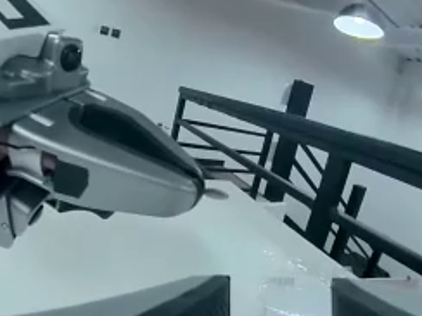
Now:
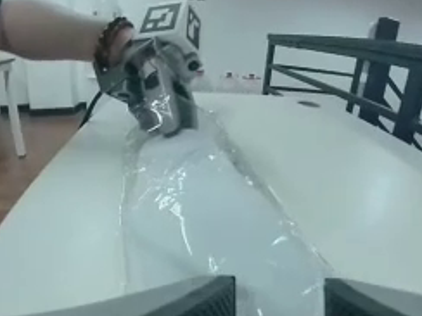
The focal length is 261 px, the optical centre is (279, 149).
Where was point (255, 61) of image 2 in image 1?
[164, 112]
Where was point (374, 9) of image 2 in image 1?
[288, 70]
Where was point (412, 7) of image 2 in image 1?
[324, 71]
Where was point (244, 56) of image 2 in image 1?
[154, 104]
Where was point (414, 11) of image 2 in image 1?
[325, 74]
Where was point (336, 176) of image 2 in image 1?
out of view
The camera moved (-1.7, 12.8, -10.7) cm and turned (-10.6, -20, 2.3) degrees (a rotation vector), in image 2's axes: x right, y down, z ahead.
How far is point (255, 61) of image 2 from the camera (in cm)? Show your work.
Match in image 1: (164, 112)
Lens distortion: too large to triangulate
Depth: about 334.1 cm
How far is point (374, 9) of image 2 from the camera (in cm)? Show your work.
Match in image 1: (288, 70)
Lens distortion: too large to triangulate
Depth: about 351.5 cm
